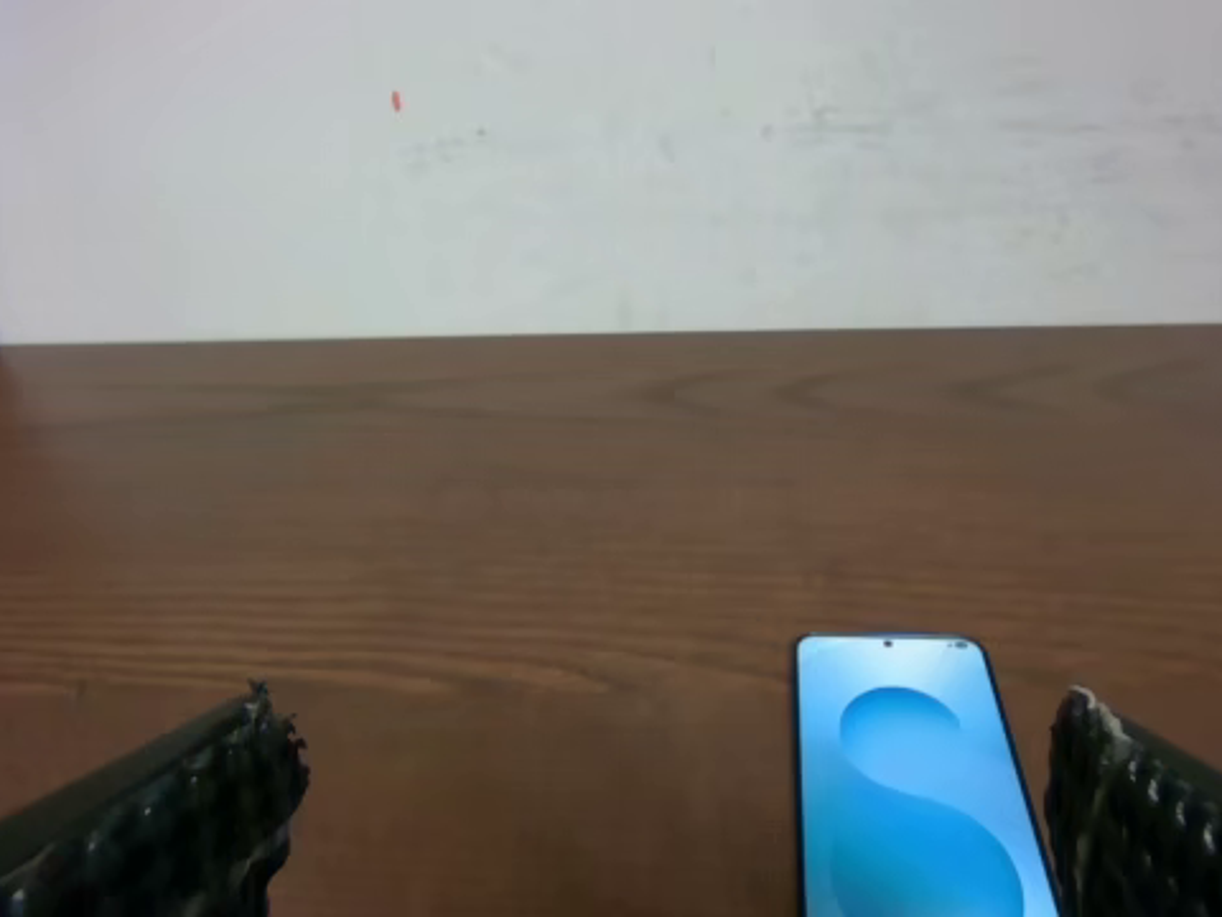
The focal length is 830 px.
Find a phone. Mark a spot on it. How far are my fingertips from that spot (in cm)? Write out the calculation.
Where the fingertips would meet: pixel (672, 752), depth ≈ 9.5 cm
Phone: pixel (920, 844), depth ≈ 25.4 cm
Ahead = object depth − fingertip depth = 25.4 − 9.5 = 15.9 cm
Right of the fingertips ≈ 7.5 cm
Down from the fingertips ≈ 8.5 cm
Total distance = √(ahead² + right² + down²) = √(15.9² + 7.5² + 8.5²) = 19.5 cm
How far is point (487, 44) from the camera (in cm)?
52.2
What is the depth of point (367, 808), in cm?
27.8
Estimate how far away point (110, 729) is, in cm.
31.0
